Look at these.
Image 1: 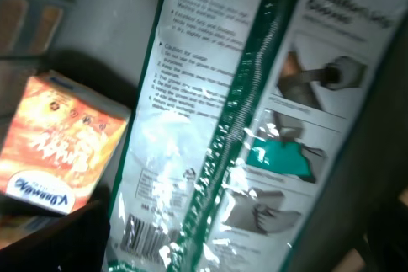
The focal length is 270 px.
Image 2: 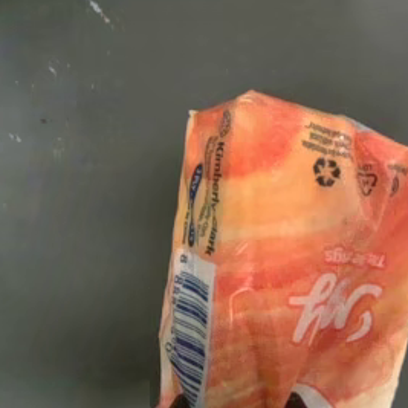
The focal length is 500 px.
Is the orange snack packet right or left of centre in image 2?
right
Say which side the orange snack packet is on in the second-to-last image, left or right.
left
